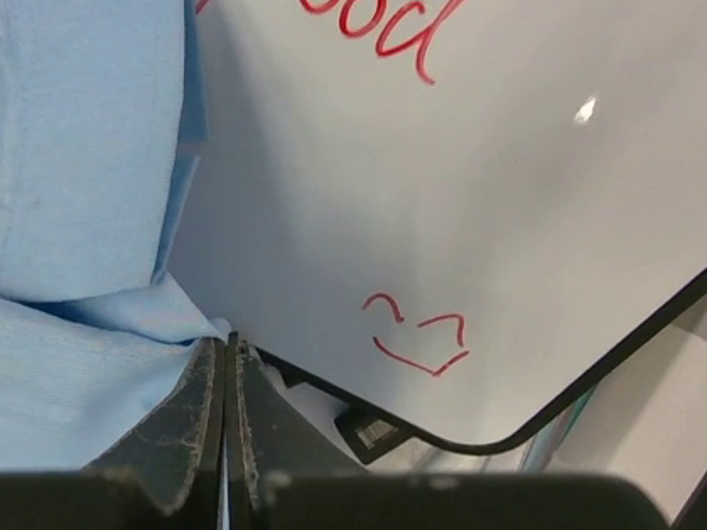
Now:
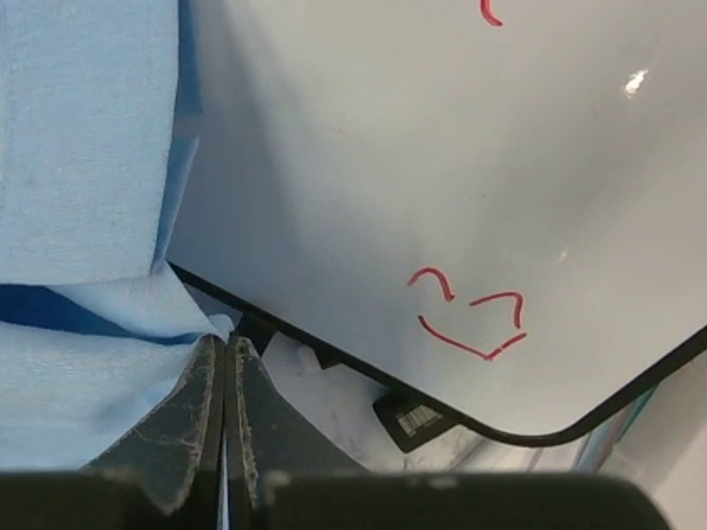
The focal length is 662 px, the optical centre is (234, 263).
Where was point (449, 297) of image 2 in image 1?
[399, 320]
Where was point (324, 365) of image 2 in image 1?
[289, 384]
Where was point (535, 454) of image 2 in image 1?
[484, 462]
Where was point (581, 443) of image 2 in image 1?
[525, 449]
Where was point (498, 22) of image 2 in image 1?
[431, 81]
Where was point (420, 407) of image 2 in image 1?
[378, 421]
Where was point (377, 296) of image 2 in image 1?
[335, 319]
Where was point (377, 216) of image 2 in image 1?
[333, 247]
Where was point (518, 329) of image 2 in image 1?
[461, 348]
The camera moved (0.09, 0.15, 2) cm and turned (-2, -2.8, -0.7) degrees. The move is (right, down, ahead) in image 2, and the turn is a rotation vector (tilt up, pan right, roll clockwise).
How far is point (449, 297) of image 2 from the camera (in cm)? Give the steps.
Match in image 1: (399, 320)
Lens distortion: small
Without the rotation = (399, 320) rotated by (2, 2.8, 0.7) degrees = (433, 300)
Disparity in x = 433 − 449 = -16 px
Pixels from centre = 433 − 234 = 199 px
Depth = (focal length × move right − pixels from centre × move ahead) / disparity = (662 × 0.09 − 199 × 2) / (-16) = (59.58 − 398) / (-16) = -338.42 / (-16) = 21.2 cm
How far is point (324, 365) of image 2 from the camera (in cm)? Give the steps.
Match in image 1: (289, 384)
Lens distortion: small
Without the rotation = (289, 384) rotated by (2, 2.8, 0.7) degrees = (320, 362)
Disparity in x = 320 − 324 = -4 px, too small to triangulate
Estimated depth ≈ 26.1 cm
